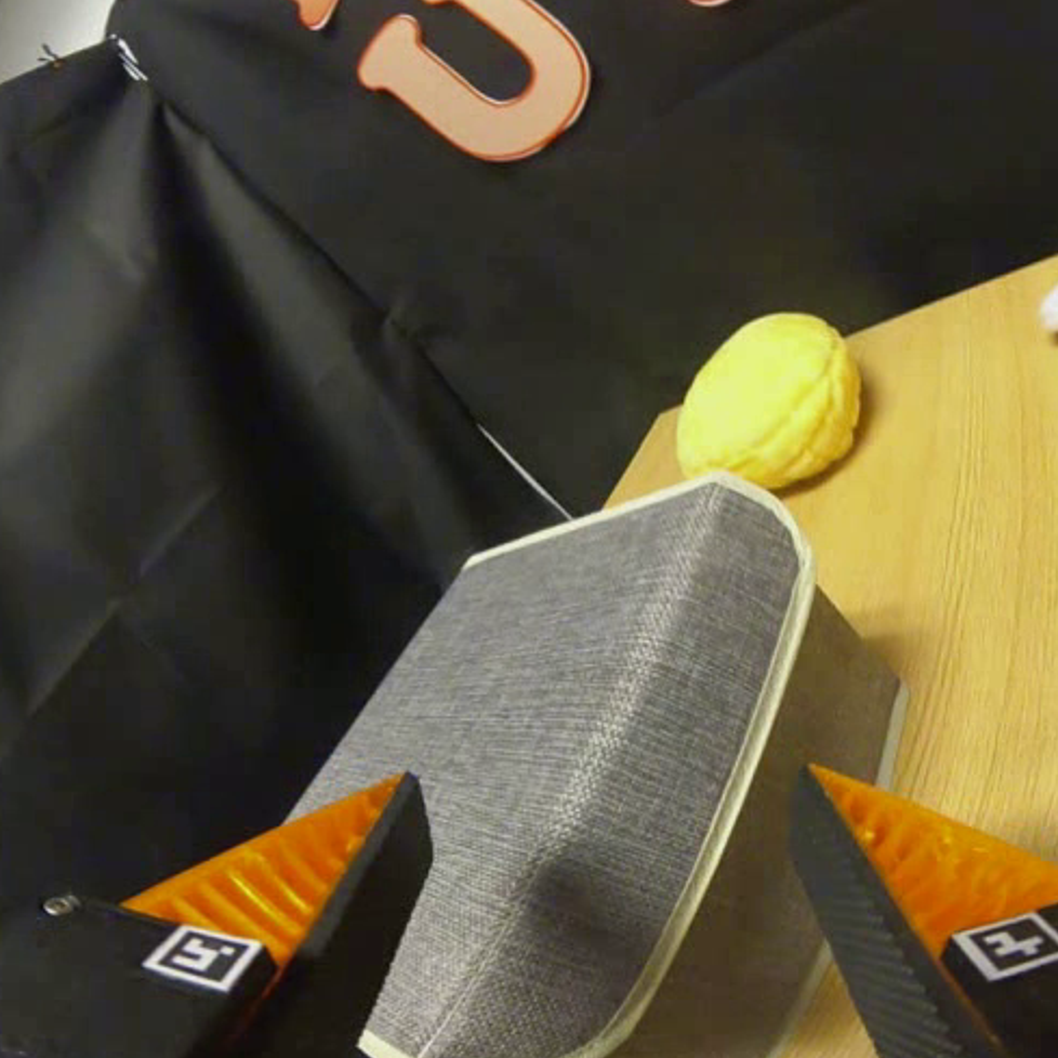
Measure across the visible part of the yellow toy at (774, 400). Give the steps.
Physical size ≈ 13.6 cm
Edges: (688, 386), (861, 414)
Size in the image = √((861 − 688)² + (414 − 386)²) = 175 px
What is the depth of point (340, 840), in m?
0.11
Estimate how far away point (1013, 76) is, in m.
0.45
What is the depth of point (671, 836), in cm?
17.8
